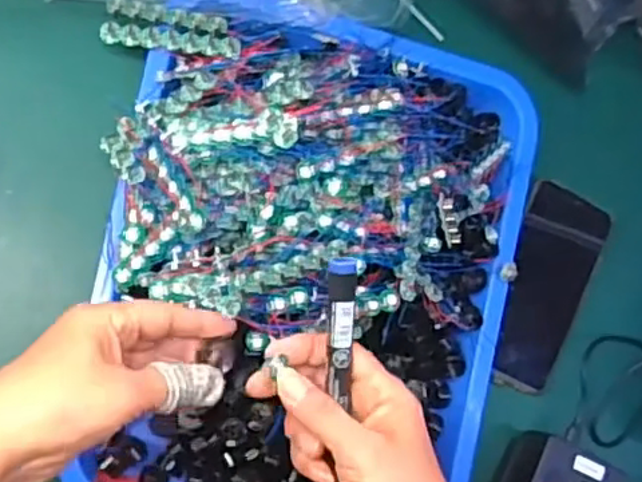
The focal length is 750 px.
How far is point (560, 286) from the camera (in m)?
0.594
